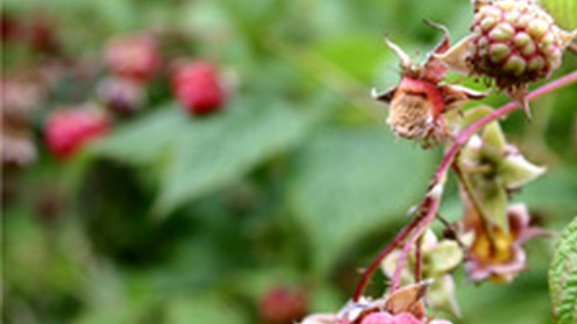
depth order the dried raspberry flower at (x=423, y=97) vs the background leaf at (x=230, y=148) - farther ... The background leaf.
depth order point (x=81, y=255) vs point (x=492, y=33) - farther ... Point (x=81, y=255).
depth order the unripe raspberry at (x=515, y=40) vs point (x=166, y=58) - farther ... Point (x=166, y=58).
depth order the plant stem at (x=441, y=176) vs point (x=46, y=28) - farther ... Point (x=46, y=28).
